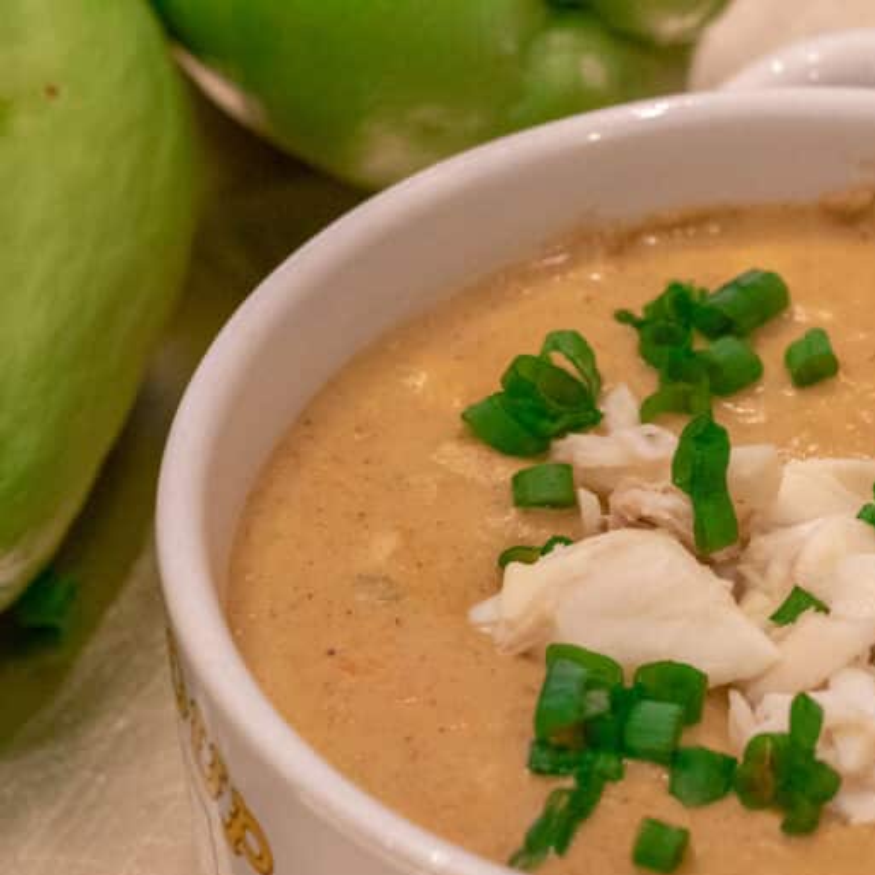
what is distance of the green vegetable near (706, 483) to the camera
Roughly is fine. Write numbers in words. Thirty-five centimetres
